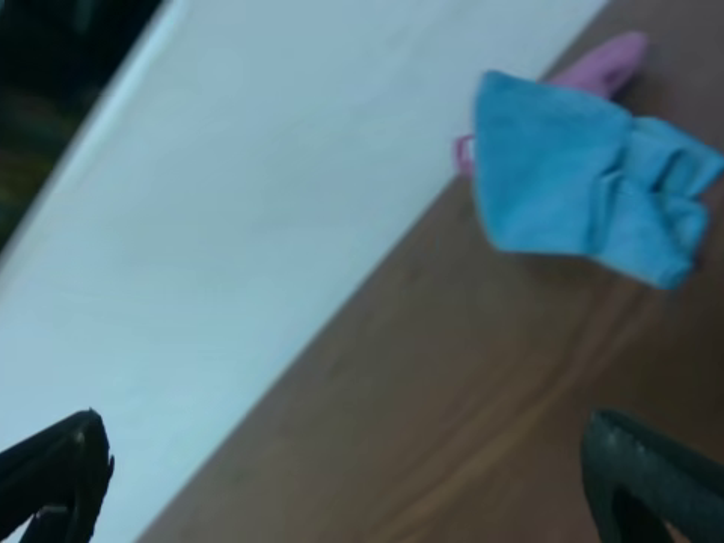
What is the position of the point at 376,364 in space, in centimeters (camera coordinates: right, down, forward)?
(1.4, 9.5, 50.6)

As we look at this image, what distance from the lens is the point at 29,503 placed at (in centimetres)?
7.0

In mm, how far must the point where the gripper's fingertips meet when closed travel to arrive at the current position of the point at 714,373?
245

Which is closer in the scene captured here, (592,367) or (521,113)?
(592,367)

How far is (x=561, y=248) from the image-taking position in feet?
1.16

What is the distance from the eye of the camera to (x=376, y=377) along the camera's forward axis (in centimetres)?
49.3

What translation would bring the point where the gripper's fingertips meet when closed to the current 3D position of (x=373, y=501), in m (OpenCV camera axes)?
(0.014, 0.150, 0.298)

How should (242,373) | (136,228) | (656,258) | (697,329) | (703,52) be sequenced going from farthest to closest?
(242,373) → (136,228) → (703,52) → (656,258) → (697,329)

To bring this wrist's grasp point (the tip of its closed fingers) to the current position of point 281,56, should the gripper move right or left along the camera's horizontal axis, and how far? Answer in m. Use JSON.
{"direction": "left", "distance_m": 0.084}

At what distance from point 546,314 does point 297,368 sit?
0.37 meters

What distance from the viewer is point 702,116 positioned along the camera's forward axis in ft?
1.18

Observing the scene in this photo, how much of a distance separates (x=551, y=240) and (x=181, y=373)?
527 mm

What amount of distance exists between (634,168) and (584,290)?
9.0 centimetres

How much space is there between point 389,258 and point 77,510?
55.0 cm

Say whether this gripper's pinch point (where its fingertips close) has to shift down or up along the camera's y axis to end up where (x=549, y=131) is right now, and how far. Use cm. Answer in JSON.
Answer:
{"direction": "up", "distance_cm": 14.5}

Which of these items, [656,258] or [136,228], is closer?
[656,258]

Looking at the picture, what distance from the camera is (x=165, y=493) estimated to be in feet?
2.47

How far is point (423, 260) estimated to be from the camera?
555mm

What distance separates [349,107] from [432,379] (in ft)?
1.06

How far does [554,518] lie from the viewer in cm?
27.6

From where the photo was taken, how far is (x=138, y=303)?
628mm

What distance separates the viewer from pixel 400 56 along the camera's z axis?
55.1cm

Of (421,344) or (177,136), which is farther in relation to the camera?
(177,136)

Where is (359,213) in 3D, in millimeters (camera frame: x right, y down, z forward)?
(-4, -73, 618)

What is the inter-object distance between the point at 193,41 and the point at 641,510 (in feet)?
1.86

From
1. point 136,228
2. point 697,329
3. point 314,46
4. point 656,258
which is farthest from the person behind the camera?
point 136,228

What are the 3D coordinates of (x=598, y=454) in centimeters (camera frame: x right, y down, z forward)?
(4.4, 3.4, 9.3)
